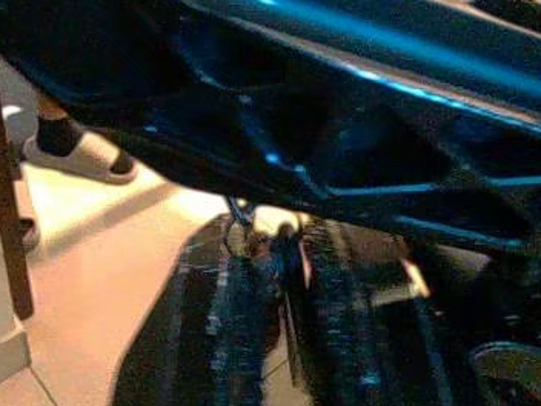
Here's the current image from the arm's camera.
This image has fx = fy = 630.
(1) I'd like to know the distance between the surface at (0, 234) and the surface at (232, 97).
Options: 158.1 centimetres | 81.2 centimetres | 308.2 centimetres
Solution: 81.2 centimetres
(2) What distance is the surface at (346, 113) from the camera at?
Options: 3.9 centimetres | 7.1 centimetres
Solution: 7.1 centimetres
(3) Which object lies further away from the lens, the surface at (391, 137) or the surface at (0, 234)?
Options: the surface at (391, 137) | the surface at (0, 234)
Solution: the surface at (0, 234)
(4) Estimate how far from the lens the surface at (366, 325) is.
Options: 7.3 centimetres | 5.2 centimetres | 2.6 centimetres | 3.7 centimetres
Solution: 7.3 centimetres
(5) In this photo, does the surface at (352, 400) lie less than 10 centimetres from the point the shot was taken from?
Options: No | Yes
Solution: Yes
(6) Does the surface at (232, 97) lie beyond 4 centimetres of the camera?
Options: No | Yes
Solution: Yes
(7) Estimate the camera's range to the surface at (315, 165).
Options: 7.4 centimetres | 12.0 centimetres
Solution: 7.4 centimetres
